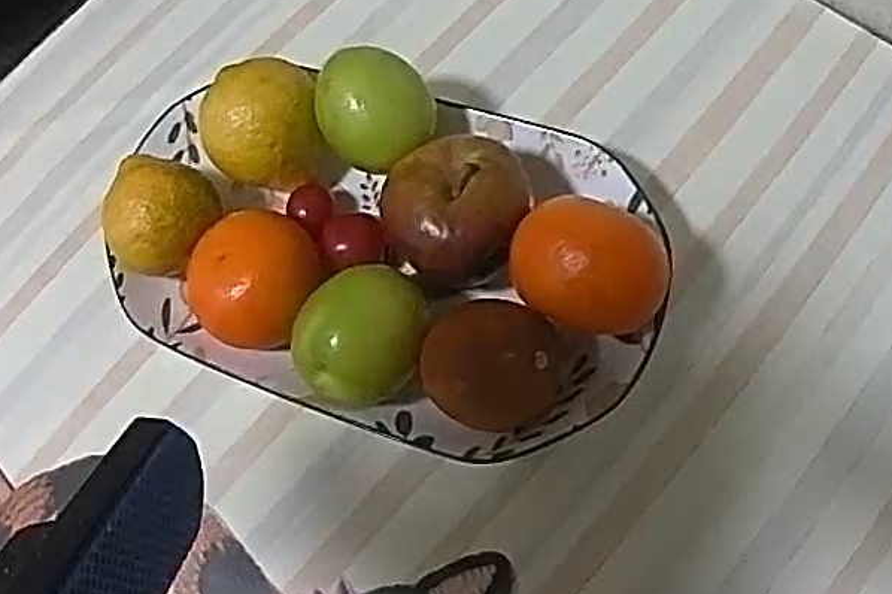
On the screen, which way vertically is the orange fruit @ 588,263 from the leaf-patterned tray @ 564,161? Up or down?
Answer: Down
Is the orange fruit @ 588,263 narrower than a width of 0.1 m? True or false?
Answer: True
